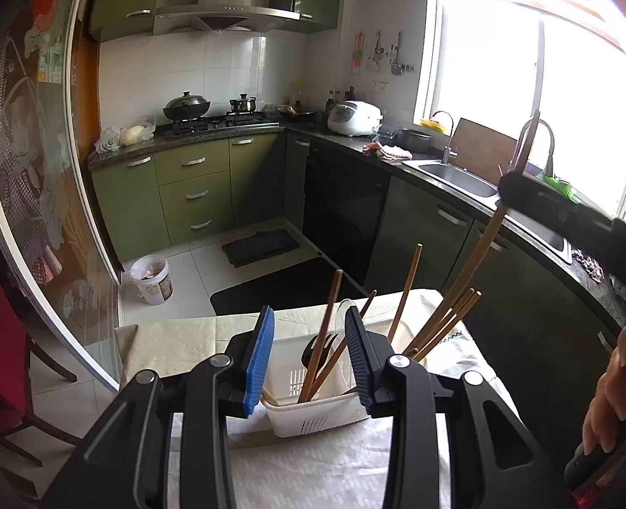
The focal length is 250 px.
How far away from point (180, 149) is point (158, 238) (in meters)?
0.606

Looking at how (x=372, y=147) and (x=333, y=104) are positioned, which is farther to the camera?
(x=333, y=104)

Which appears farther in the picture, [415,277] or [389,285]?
[389,285]

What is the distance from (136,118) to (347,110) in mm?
1474

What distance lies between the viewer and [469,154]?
1072mm

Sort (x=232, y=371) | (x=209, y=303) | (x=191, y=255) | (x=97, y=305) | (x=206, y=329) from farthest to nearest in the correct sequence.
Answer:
(x=191, y=255), (x=209, y=303), (x=97, y=305), (x=206, y=329), (x=232, y=371)

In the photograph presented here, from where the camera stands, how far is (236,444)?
238mm

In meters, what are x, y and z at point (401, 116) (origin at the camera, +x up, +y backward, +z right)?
(0.891, -1.384, 0.576)

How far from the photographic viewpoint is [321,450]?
0.801 feet

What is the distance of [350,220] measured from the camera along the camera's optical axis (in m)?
1.299

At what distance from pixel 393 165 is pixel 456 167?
47.7 cm

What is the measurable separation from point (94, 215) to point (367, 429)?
1.576 meters

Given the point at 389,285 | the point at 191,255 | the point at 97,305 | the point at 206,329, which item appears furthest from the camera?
the point at 191,255

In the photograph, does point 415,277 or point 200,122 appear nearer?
point 415,277

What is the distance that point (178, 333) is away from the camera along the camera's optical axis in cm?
35.9

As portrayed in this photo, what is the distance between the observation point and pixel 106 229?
45.62 inches

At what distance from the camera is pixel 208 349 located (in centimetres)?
34.7

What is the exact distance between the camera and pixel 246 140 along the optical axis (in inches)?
55.45

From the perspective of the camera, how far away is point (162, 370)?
0.301 metres

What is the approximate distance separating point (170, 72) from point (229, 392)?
6.717ft

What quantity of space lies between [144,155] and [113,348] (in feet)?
3.337

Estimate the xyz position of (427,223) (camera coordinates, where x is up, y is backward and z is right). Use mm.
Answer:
(119, -904, 447)

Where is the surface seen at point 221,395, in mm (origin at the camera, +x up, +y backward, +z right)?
(-42, -63, -27)
